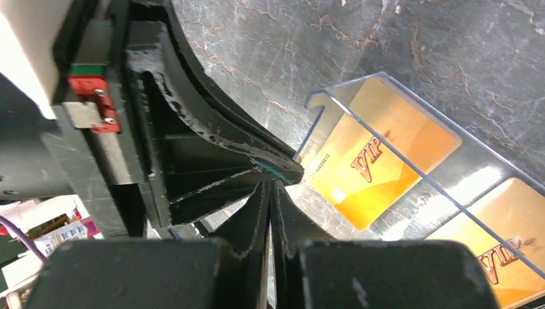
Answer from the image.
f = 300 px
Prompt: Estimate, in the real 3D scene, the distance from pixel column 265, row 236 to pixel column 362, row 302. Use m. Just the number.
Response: 0.052

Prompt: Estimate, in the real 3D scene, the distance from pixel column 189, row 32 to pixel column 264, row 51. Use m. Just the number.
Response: 0.091

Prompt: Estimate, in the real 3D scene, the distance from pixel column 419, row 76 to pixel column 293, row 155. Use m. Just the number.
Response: 0.080

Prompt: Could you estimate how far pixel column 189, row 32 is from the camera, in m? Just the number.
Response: 0.265

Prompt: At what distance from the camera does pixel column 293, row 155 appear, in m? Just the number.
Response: 0.178

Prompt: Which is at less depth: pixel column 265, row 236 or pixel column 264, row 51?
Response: pixel column 265, row 236

